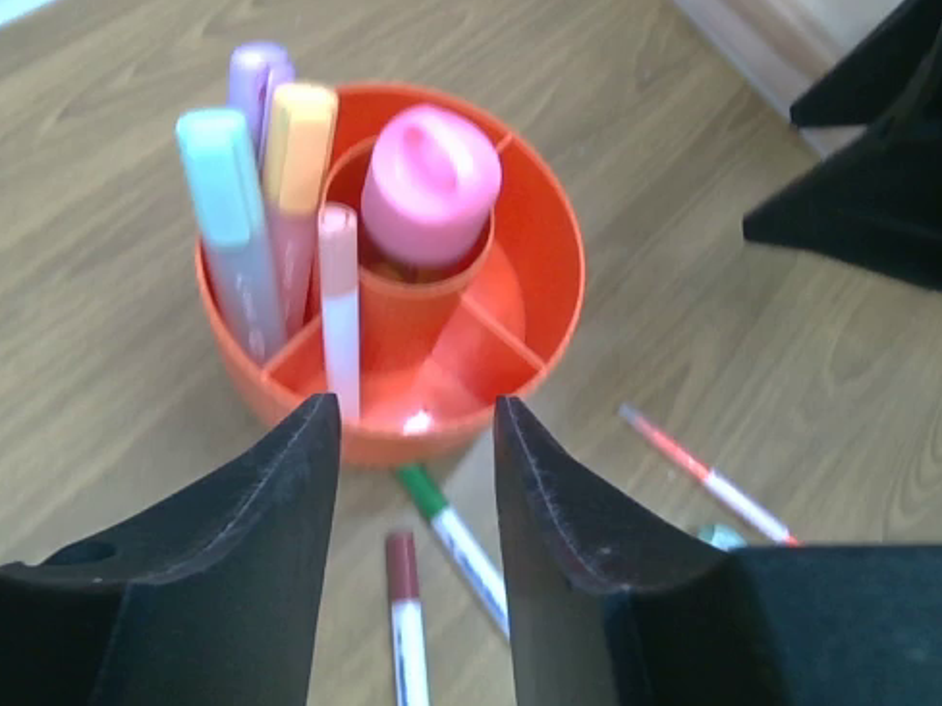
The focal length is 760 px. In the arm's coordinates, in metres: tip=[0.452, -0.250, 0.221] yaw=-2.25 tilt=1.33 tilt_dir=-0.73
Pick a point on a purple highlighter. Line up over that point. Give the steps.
Purple highlighter: pixel (259, 68)
Where the gripper would land: (339, 559)
Offset right in the picture ≈ -0.047 m
Offset up in the picture ≈ 0.144 m
Picture right, in the arm's axes = (cos(yaw), sin(yaw)) = (cos(-2.25), sin(-2.25)) = (-0.628, -0.778)
Picture up, in the arm's axes = (-sin(yaw), cos(yaw)) = (0.778, -0.628)
Move = offset right × picture right + offset up × picture up = -0.047 × (-0.628, -0.778) + 0.144 × (0.778, -0.628) = (0.142, -0.054) m
New position = tip + move = (0.452, -0.250) + (0.142, -0.054) = (0.594, -0.304) m
Distance to move = √(0.142² + (-0.054)²) = 0.152 m
Lined up already (within 0.02 m)? 0.152 ≥ 0.02, so no
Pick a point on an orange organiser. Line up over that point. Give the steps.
Orange organiser: pixel (477, 336)
Where the gripper would land: (339, 559)
Offset right in the picture ≈ 0.043 m
Offset up in the picture ≈ 0.074 m
Picture right, in the arm's axes = (cos(yaw), sin(yaw)) = (cos(-2.25), sin(-2.25)) = (-0.628, -0.778)
Picture up, in the arm's axes = (-sin(yaw), cos(yaw)) = (0.778, -0.628)
Move = offset right × picture right + offset up × picture up = 0.043 × (-0.628, -0.778) + 0.074 × (0.778, -0.628) = (0.031, -0.080) m
New position = tip + move = (0.452, -0.250) + (0.031, -0.080) = (0.483, -0.330) m
Distance to move = √(0.031² + (-0.080)²) = 0.086 m
Lined up already (within 0.02 m)? 0.086 ≥ 0.02, so no
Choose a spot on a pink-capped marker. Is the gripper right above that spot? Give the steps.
Pink-capped marker: pixel (431, 191)
Where the gripper would land: (339, 559)
Offset right in the picture ≈ 0.011 m
Offset up in the picture ≈ 0.088 m
Picture right, in the arm's axes = (cos(yaw), sin(yaw)) = (cos(-2.25), sin(-2.25)) = (-0.628, -0.778)
Picture up, in the arm's axes = (-sin(yaw), cos(yaw)) = (0.778, -0.628)
Move = offset right × picture right + offset up × picture up = 0.011 × (-0.628, -0.778) + 0.088 × (0.778, -0.628) = (0.062, -0.064) m
New position = tip + move = (0.452, -0.250) + (0.062, -0.064) = (0.514, -0.314) m
Distance to move = √(0.062² + (-0.064)²) = 0.089 m
Lined up (within 0.02 m)? 0.089 ≥ 0.02, so no
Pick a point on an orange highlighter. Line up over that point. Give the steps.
Orange highlighter: pixel (302, 107)
Where the gripper would land: (339, 559)
Offset right in the picture ≈ -0.031 m
Offset up in the picture ≈ 0.129 m
Picture right, in the arm's axes = (cos(yaw), sin(yaw)) = (cos(-2.25), sin(-2.25)) = (-0.628, -0.778)
Picture up, in the arm's axes = (-sin(yaw), cos(yaw)) = (0.778, -0.628)
Move = offset right × picture right + offset up × picture up = -0.031 × (-0.628, -0.778) + 0.129 × (0.778, -0.628) = (0.120, -0.057) m
New position = tip + move = (0.452, -0.250) + (0.120, -0.057) = (0.572, -0.307) m
Distance to move = √(0.120² + (-0.057)²) = 0.133 m
Lined up already (within 0.02 m)? 0.133 ≥ 0.02, so no
